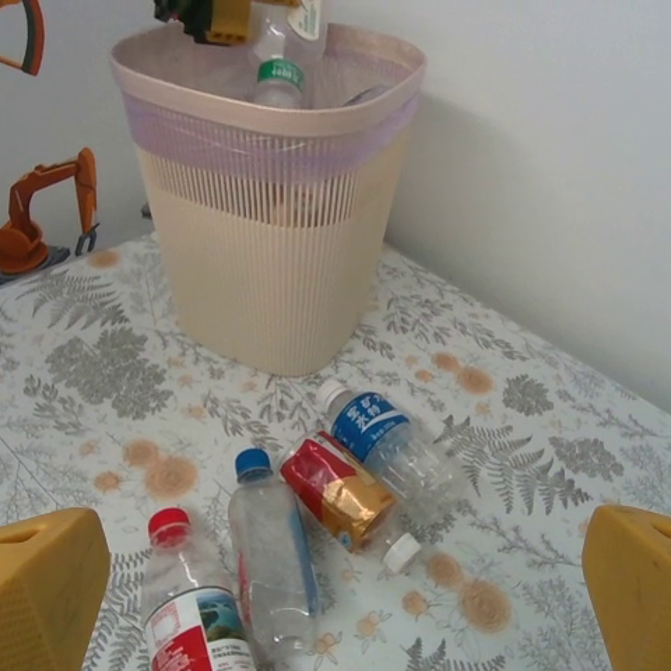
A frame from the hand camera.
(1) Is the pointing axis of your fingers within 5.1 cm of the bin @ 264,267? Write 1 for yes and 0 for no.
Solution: 0
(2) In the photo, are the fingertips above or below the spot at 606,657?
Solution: Above.
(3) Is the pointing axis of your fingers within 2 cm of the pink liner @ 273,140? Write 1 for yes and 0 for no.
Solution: 0
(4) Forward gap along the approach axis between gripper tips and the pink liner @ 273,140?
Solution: 35.9 cm forward.
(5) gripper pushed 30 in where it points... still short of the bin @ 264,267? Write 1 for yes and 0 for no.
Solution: 0
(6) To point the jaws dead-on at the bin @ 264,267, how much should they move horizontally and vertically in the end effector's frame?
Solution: 7.1 cm left and 9.5 cm down.
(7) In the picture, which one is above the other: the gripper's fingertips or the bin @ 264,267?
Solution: The bin @ 264,267.
